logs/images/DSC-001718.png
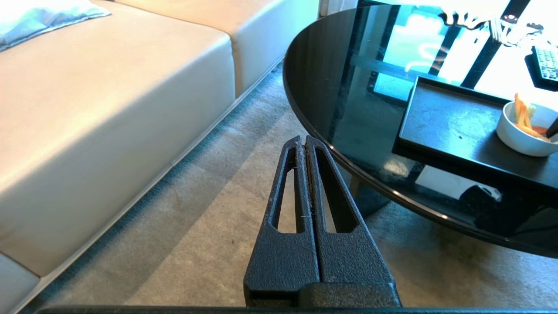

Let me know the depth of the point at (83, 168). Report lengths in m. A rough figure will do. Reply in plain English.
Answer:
Approximately 0.61 m.
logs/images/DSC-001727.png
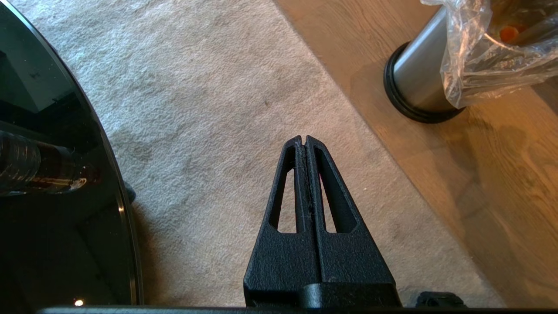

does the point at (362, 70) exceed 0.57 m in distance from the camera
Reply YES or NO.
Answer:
YES.
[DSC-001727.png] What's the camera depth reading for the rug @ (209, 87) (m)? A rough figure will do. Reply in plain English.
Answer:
Maybe 0.75 m.
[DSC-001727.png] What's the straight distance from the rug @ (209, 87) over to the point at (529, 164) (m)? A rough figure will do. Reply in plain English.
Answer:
They're about 0.84 m apart.
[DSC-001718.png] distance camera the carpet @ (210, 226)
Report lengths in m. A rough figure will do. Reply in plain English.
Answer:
Looks like 0.91 m.
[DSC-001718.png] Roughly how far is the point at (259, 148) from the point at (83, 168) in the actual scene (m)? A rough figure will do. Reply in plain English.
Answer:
roughly 0.65 m
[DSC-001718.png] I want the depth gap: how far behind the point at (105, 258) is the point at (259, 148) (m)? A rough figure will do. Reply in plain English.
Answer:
Looks like 0.32 m.
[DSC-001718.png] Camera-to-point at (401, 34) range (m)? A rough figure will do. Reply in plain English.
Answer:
The camera is 0.87 m from the point at (401, 34).
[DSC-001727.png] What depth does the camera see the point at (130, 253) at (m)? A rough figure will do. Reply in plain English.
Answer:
Around 0.24 m.
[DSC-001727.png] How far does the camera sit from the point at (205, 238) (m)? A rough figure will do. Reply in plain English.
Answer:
Close to 0.68 m.
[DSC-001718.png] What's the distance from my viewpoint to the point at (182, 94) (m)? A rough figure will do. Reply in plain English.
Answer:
The depth is 0.81 m.
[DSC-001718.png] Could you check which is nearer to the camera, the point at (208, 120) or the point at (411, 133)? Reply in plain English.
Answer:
The point at (411, 133), by the look of it.
